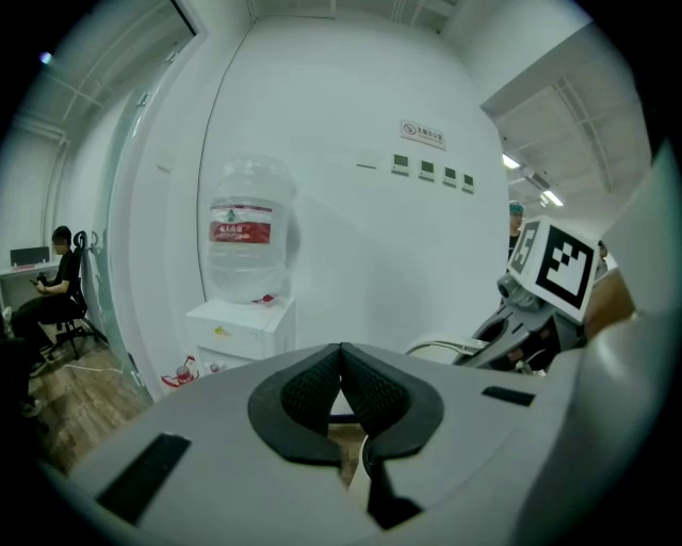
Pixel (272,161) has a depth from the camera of 387 millimeters.
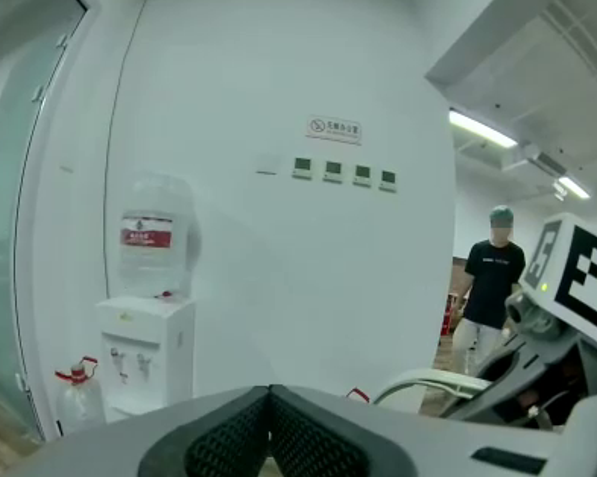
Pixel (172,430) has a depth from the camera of 53 millimeters.
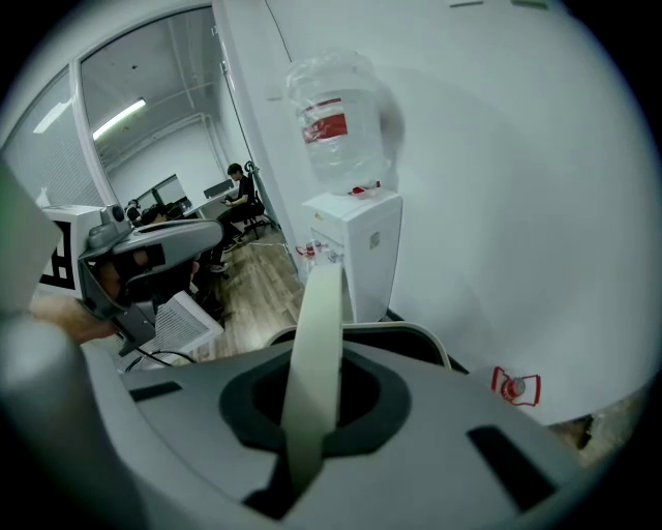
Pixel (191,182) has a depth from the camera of 3114 millimeters.
